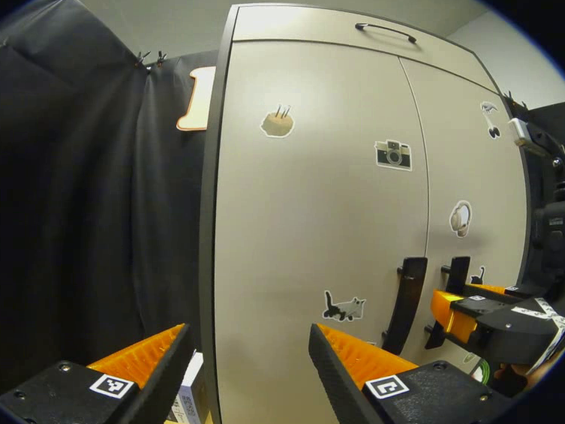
How far away from the viewer does the small box sit? Answer "can't see it" if you can't see it. 33.2 cm
How far off is the pale double-door shoe cabinet at pixel (320,235) from whoever took this picture? Answer "can't see it" if you can't see it. 25.4 cm
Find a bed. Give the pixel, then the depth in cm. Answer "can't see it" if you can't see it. can't see it
